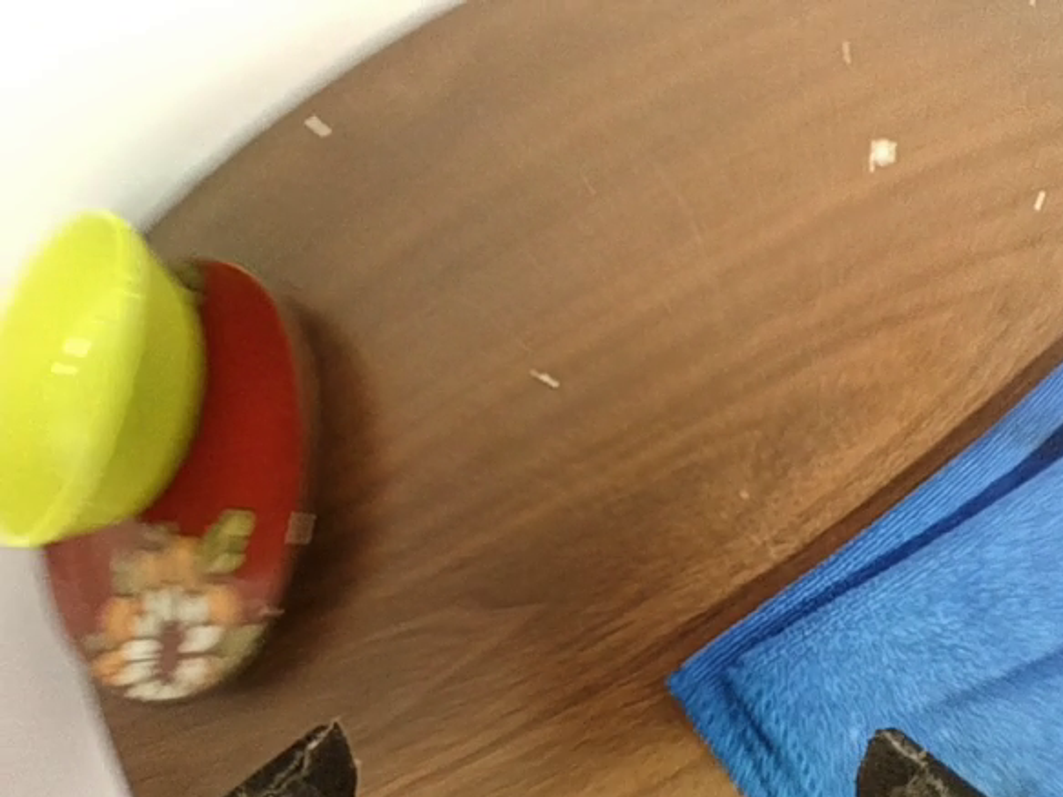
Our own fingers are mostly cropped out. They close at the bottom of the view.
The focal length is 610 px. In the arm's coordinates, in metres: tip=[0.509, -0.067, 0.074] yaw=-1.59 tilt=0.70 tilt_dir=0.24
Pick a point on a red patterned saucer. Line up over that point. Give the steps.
Red patterned saucer: at (168, 597)
Going straight down, the gripper lands at: (649, 718)
Error right in the image: about -0.161 m
Error up in the image: about 0.022 m
Image right, in the arm's axes = (cos(yaw), sin(yaw)) = (cos(-1.59), sin(-1.59)) = (-0.019, -1.000)
Image up, in the arm's axes = (-sin(yaw), cos(yaw)) = (1.000, -0.019)
Move = error right * image right + error up * image up = -0.161 * (-0.019, -1.000) + 0.022 * (1.000, -0.019) = (0.025, 0.161) m
New position = tip + move = (0.509, -0.067) + (0.025, 0.161) = (0.534, 0.094) m
Distance to move = sqrt(0.025^2 + 0.161^2) = 0.163 m
Lined up before the move (within 0.02 m)? 0.163 >= 0.02, so no
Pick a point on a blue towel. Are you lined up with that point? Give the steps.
Blue towel: at (990, 621)
Going straight down, the gripper lands at: (649, 718)
Error right in the image: about 0.087 m
Error up in the image: about 0.022 m
Image right, in the arm's axes = (cos(yaw), sin(yaw)) = (cos(-1.59), sin(-1.59)) = (-0.019, -1.000)
Image up, in the arm's axes = (-sin(yaw), cos(yaw)) = (1.000, -0.019)
Move = error right * image right + error up * image up = 0.087 * (-0.019, -1.000) + 0.022 * (1.000, -0.019) = (0.020, -0.087) m
New position = tip + move = (0.509, -0.067) + (0.020, -0.087) = (0.529, -0.154) m
Distance to move = sqrt(0.020^2 + (-0.087)^2) = 0.089 m
Lined up (within 0.02 m)? 0.089 >= 0.02, so no
